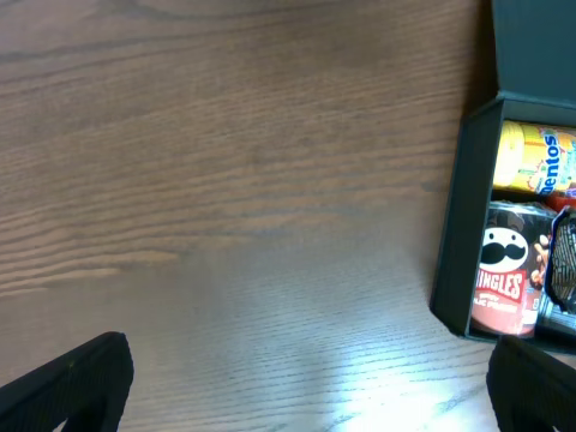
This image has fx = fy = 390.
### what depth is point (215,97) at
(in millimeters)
about 372 mm

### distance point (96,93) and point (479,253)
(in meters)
about 0.370 m

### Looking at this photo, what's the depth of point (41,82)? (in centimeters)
about 38.7 cm

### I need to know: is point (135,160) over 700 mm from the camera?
no

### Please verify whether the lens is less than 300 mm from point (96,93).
no

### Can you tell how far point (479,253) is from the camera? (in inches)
about 10.7 in

